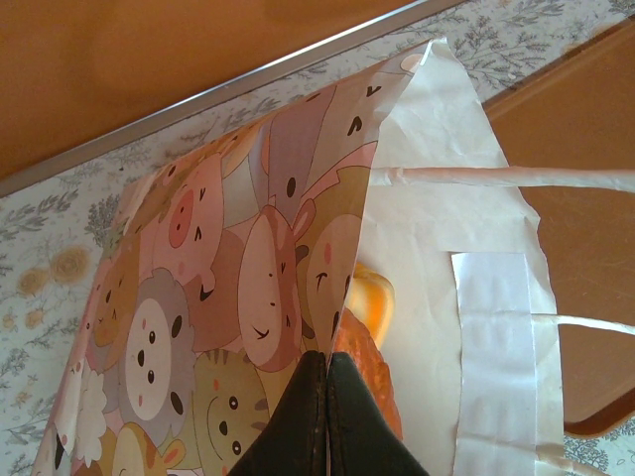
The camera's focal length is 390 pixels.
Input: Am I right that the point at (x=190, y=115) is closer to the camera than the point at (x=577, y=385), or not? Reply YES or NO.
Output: NO
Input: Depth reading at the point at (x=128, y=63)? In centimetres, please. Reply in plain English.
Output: The point at (x=128, y=63) appears at a camera distance of 39.7 cm.
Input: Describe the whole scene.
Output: A paper bag printed with cartoon animals lies open on a pale surface with a leafy pattern, with orange and yellow items partly visible inside. Dark gripper fingers reach in at the bottom edge. Brown tray-like objects sit at the top left and on the right.
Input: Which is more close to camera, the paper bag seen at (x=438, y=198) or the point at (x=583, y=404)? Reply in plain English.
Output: From the camera's viewpoint, the closer of the paper bag seen at (x=438, y=198) and the point at (x=583, y=404) is the paper bag seen at (x=438, y=198).
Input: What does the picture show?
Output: A dark gripper at the opening of a cartoon-animal paper bag that holds orange and yellow items.
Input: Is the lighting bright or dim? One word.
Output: Dim
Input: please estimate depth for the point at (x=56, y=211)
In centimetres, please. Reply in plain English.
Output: From where the picture was taken, the point at (x=56, y=211) is about 40.8 cm away.
